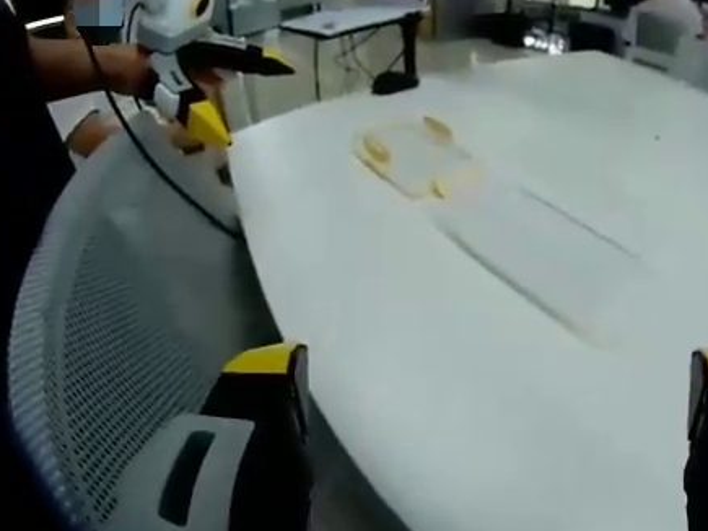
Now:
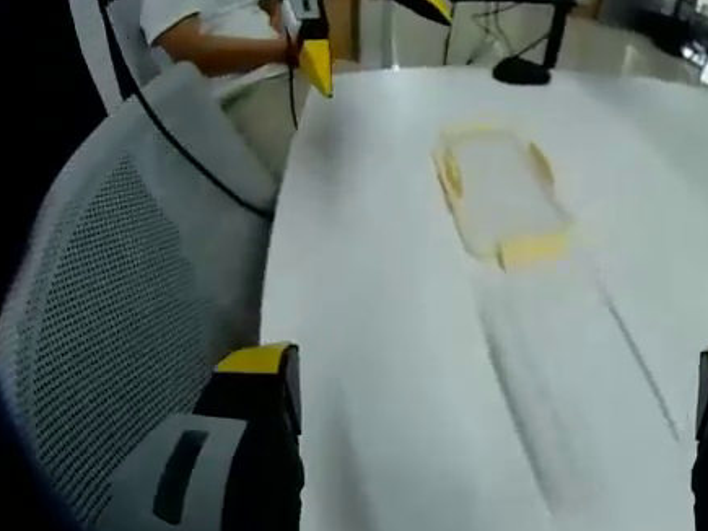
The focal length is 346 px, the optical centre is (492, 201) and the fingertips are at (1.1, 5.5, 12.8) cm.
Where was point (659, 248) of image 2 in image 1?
[552, 155]
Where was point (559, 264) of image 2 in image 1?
[481, 183]
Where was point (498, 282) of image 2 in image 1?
[441, 206]
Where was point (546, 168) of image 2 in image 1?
[443, 129]
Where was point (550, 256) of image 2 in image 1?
[472, 180]
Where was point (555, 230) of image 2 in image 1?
[468, 165]
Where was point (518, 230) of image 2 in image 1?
[440, 172]
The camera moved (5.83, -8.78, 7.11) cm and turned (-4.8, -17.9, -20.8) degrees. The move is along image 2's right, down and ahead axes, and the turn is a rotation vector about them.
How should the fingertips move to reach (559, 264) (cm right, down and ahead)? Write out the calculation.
Same point in image 1: (481, 183)
Lens distortion: small
Without the rotation = (481, 183) rotated by (4.8, 17.9, 20.8) degrees = (603, 170)
Parallax in y = 170 - 264 = -94 px
Pixels from centre = 170 - 201 = -31 px
Depth = (focal length * move down - pixels from centre * move ahead) / parallax = (346 * (-8.78) - (-31) * 7.11) / (-94) = (-3037.88 - (-220.41)) / (-94) = -2817.47 / (-94) = 30.0 cm
Right of the camera: about 5.9 cm
Down from the camera: about 5.7 cm
Offset = (right, down, depth) - fingertips = (5.9, 5.7, 30.0) - (1.1, 5.5, 12.8) = (4.8, 0.2, 17.2) cm
Between the fingers? no
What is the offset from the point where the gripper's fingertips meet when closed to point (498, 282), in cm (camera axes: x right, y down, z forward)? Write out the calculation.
Same point in image 1: (441, 206)
Lens distortion: small
Without the rotation = (441, 206) rotated by (4.8, 17.9, 20.8) degrees = (555, 178)
Parallax in y = 178 - 282 = -104 px
Pixels from centre = 178 - 201 = -23 px
Depth = (focal length * move down - pixels from centre * move ahead) / parallax = (346 * (-8.78) - (-23) * 7.11) / (-104) = (-3037.88 - (-163.53)) / (-104) = -2874.35 / (-104) = 27.6 cm
Right of the camera: about 0.5 cm
Down from the camera: about 6.7 cm
Offset = (right, down, depth) - fingertips = (0.5, 6.7, 27.6) - (1.1, 5.5, 12.8) = (-0.6, 1.2, 14.8) cm
Between the fingers? no
